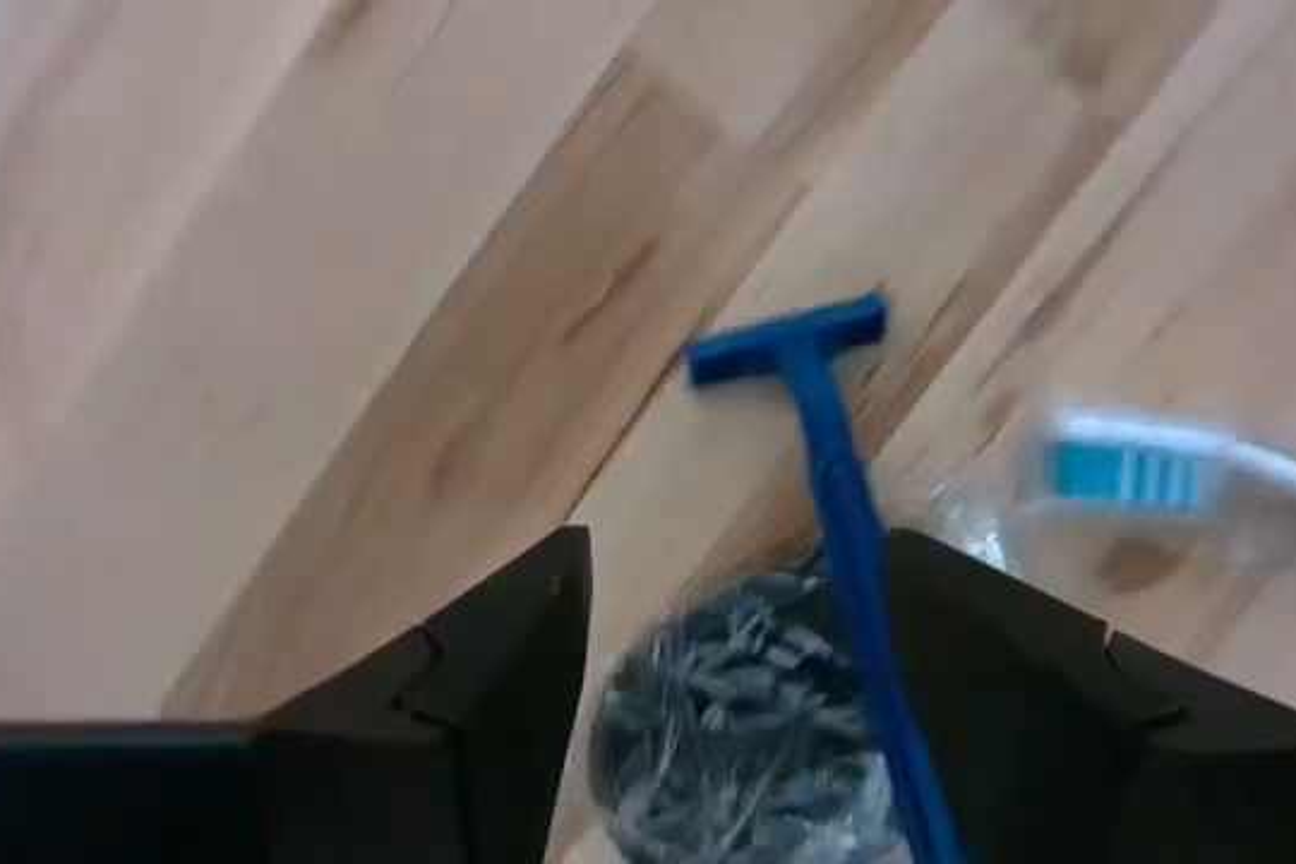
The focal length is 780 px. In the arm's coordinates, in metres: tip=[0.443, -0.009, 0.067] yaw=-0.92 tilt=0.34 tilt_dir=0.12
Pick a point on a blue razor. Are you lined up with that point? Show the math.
Blue razor: pixel (817, 457)
Going straight down, the gripper lands at: (674, 519)
Offset right in the picture ≈ 0.023 m
Offset up in the picture ≈ 0.014 m
Picture right, in the arm's axes = (cos(yaw), sin(yaw)) = (cos(-0.92), sin(-0.92)) = (0.606, -0.796)
Picture up, in the arm's axes = (-sin(yaw), cos(yaw)) = (0.796, 0.606)
Move = offset right × picture right + offset up × picture up = 0.023 × (0.606, -0.796) + 0.014 × (0.796, 0.606) = (0.025, -0.010) m
New position = tip + move = (0.443, -0.009) + (0.025, -0.010) = (0.468, -0.019) m
Length of the move = √(0.025² + (-0.010)²) = 0.027 m
Lined up (within 0.02 m)? 0.027 ≥ 0.02, so no
